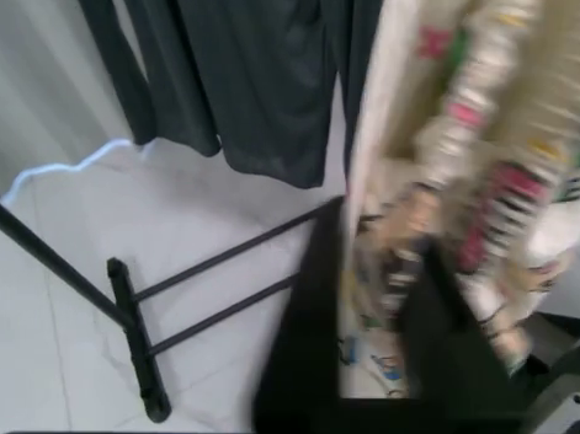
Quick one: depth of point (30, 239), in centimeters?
60.9 centimeters
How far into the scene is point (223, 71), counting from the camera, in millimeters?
569 millimeters
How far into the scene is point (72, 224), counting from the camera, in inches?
44.3 inches
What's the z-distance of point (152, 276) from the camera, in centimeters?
99.8 centimeters
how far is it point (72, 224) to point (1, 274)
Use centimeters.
19.2 centimeters
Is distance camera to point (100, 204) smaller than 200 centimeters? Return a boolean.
true
